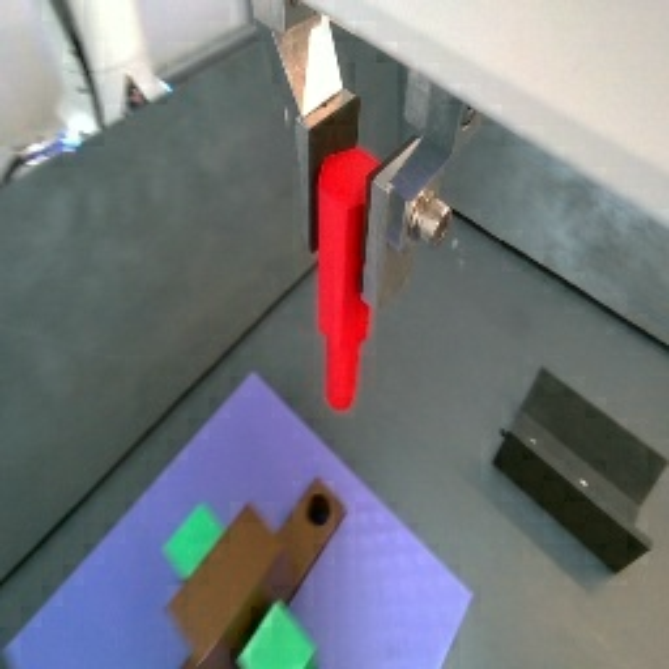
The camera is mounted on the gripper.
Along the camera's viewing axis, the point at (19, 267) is 35.0 centimeters out.
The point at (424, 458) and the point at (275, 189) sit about 29.0 centimeters from each other.
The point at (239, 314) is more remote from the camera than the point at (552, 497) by 10.5 centimeters.
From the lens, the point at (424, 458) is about 40.3 centimeters away.
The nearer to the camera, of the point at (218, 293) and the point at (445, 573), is the point at (445, 573).
